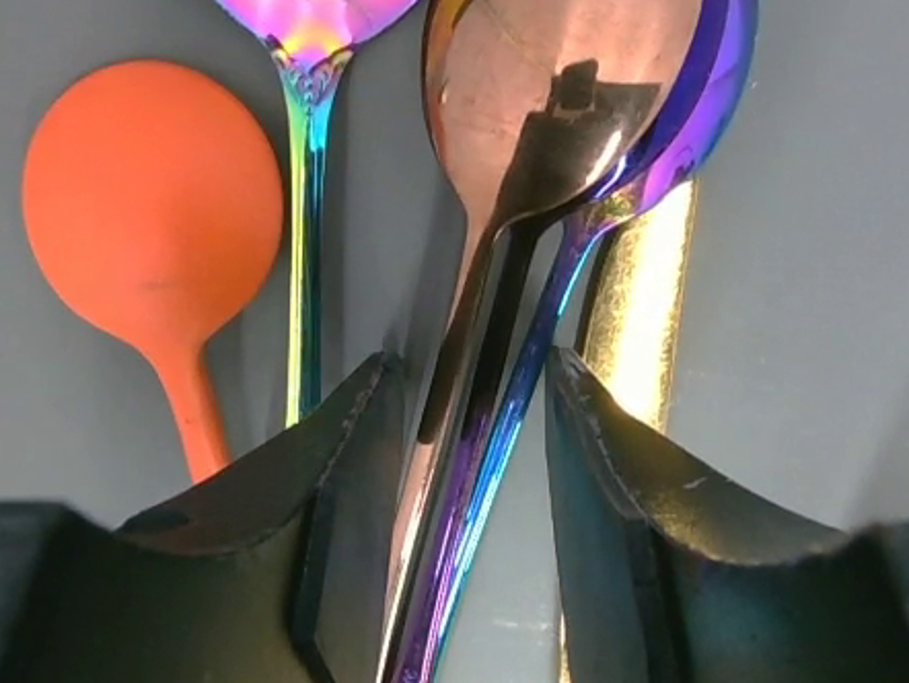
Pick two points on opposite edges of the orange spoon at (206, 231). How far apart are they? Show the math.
Real size ≈ 3.9 cm
Endpoints: (85, 320), (281, 177)
Apparent size = √((281 − 85)² + (320 − 177)²) = 243 px
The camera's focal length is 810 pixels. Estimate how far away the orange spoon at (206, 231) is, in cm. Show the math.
Distance from the camera = focal length × real size / apparent size = 810 × 3.9 / 243 = 13.0 cm
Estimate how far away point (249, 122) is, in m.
0.125
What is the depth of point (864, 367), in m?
0.156
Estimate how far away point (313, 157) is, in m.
0.126
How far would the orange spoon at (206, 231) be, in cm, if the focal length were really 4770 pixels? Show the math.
Distance from the camera = focal length × real size / apparent size = 4770 × 3.9 / 243 = 76.6 cm
